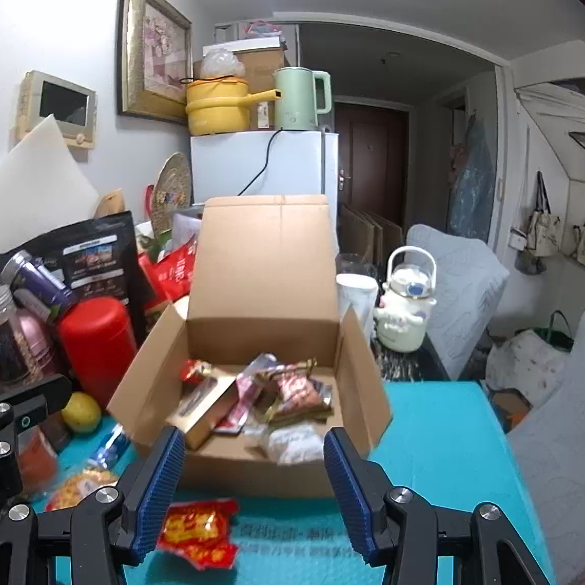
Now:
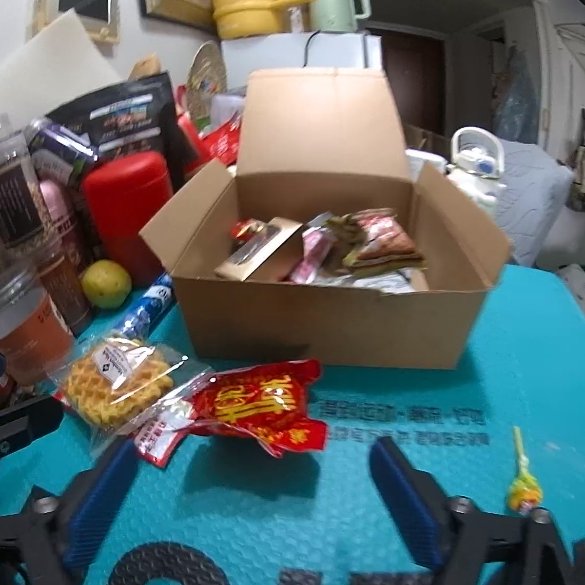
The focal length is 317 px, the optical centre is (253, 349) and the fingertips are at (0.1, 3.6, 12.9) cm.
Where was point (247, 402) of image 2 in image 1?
[186, 529]
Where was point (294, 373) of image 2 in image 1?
[220, 508]
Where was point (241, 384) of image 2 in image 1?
[183, 514]
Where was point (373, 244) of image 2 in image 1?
[288, 404]
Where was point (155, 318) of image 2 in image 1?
[120, 450]
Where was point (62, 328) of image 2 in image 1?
[49, 454]
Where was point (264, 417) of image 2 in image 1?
[197, 540]
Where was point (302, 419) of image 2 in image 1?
[222, 542]
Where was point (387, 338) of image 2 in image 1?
[291, 483]
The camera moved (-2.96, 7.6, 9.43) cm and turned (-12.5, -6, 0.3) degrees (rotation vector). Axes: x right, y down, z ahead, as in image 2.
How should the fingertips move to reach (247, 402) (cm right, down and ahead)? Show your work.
Same point in image 1: (186, 529)
Lens distortion: too large to triangulate
Depth by eye ≈ 20.0 cm
Right of the camera = (x - centre x) × depth / focal length = (247 - 253) × 20.0 / 317 = -0.4 cm
Down from the camera = (y - centre y) × depth / focal length = (402 - 349) × 20.0 / 317 = 3.3 cm
Offset = (right, down, depth) - fingertips = (-0.4, 3.3, 20.0) - (0.1, 3.6, 12.9) = (-0.5, -0.3, 7.1) cm
Would the fingertips close on that exact spot? no
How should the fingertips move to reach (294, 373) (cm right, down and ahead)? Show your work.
Same point in image 1: (220, 508)
Lens distortion: too large to triangulate
Depth by eye ≈ 21.9 cm
Right of the camera = (x - centre x) × depth / focal length = (294 - 253) × 21.9 / 317 = 2.8 cm
Down from the camera = (y - centre y) × depth / focal length = (373 - 349) × 21.9 / 317 = 1.7 cm
Offset = (right, down, depth) - fingertips = (2.8, 1.7, 21.9) - (0.1, 3.6, 12.9) = (2.7, -1.9, 9.0) cm
Would the fingertips close on that exact spot? no
